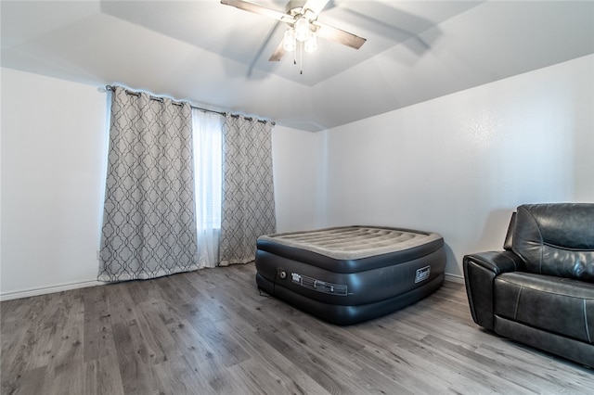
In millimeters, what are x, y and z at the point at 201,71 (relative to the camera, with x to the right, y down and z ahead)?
(-1177, -1556, 3072)

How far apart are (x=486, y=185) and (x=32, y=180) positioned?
16.6 feet

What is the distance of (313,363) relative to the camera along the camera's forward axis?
60.9 inches

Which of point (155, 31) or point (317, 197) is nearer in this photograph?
point (155, 31)

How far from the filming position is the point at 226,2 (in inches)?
65.1

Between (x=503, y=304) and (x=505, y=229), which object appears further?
(x=505, y=229)

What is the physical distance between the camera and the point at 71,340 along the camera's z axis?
1798mm

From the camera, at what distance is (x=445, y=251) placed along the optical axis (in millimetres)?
3230

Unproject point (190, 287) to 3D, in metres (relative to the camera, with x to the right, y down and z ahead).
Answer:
(-1.23, 1.05, 2.88)

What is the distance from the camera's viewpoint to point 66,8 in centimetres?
213

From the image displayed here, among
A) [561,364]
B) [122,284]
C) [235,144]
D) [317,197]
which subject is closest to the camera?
[561,364]

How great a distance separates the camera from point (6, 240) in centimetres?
253

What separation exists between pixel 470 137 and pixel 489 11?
4.37ft

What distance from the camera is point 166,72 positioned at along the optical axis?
9.75 feet

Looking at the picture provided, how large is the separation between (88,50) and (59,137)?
1.02 m

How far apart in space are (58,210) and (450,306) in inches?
167

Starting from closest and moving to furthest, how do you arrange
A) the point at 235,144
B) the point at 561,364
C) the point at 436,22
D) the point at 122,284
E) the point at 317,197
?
the point at 561,364 < the point at 436,22 < the point at 122,284 < the point at 235,144 < the point at 317,197

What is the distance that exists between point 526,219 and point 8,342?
422 cm

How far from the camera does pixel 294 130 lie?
16.0ft

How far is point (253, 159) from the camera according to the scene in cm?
421

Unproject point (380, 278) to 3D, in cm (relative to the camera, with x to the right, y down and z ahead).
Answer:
(70, 68, 208)

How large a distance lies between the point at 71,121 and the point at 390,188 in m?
4.25

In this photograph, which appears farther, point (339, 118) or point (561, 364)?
point (339, 118)
